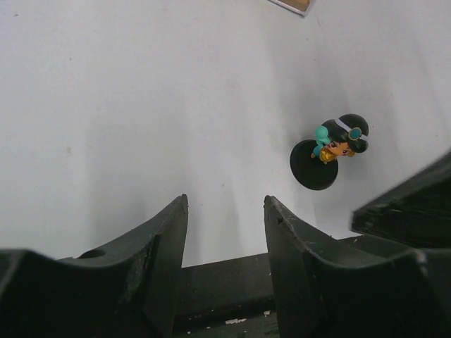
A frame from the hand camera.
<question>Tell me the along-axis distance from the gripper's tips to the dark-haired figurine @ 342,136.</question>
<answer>6.4cm</answer>
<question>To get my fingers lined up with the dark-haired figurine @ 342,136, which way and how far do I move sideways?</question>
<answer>right by 8.5cm</answer>
